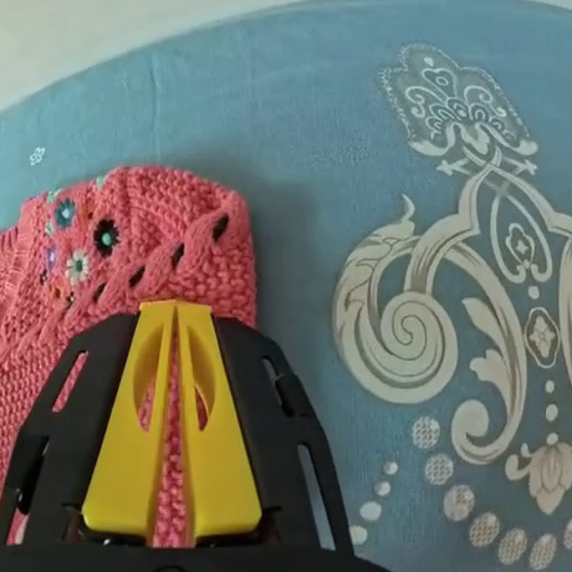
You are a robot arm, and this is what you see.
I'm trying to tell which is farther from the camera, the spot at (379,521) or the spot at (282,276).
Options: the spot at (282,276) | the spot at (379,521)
the spot at (282,276)
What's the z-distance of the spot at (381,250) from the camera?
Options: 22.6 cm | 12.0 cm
22.6 cm
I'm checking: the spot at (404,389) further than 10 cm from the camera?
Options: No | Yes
Yes
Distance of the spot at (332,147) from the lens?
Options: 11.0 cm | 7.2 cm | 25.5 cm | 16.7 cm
25.5 cm
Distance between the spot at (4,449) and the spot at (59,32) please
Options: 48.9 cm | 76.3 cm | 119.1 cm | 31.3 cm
48.9 cm
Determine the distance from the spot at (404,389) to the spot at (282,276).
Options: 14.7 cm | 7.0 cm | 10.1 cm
10.1 cm
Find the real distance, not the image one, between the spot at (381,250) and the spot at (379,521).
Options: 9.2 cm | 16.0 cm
16.0 cm
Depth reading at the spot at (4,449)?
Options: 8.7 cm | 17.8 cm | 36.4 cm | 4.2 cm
17.8 cm
